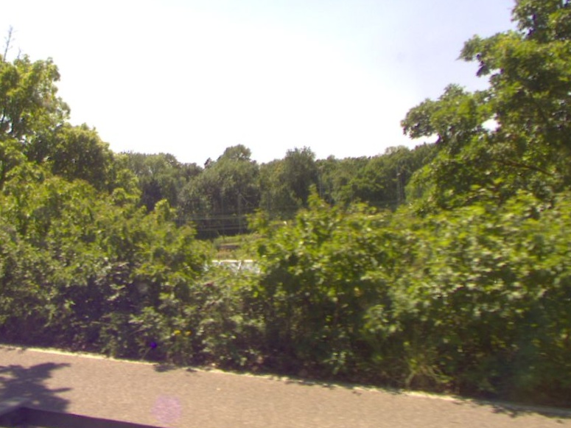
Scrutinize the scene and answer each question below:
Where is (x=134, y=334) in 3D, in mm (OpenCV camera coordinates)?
(-1398, 1083, 6599)

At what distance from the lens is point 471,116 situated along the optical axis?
1127 cm

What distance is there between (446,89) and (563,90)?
283 centimetres

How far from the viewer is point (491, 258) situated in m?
5.60

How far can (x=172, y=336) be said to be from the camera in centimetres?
624

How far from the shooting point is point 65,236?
798 cm

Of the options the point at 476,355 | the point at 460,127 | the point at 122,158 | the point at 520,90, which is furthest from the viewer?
the point at 122,158

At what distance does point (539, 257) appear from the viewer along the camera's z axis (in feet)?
19.0

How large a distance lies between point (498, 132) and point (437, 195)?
3223mm

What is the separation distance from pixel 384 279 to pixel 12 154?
6.67 meters

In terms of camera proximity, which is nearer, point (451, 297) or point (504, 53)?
point (451, 297)

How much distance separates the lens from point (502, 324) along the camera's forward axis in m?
5.50

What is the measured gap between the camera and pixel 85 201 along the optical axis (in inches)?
350

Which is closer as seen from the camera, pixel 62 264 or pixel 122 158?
pixel 62 264

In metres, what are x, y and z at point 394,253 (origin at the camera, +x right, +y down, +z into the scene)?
(0.93, 0.35, 6.89)

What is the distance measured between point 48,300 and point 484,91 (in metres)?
7.80

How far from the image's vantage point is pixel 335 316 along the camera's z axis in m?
6.32

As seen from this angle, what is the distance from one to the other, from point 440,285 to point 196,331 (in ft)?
6.92

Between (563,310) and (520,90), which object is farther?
(520,90)

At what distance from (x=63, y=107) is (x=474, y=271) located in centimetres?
813

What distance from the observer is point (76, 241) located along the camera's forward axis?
24.3 feet

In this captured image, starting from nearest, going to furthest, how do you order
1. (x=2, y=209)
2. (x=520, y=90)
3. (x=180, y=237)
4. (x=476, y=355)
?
(x=476, y=355) < (x=180, y=237) < (x=2, y=209) < (x=520, y=90)

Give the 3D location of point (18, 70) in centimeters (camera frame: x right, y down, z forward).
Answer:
(-451, -238, 1174)
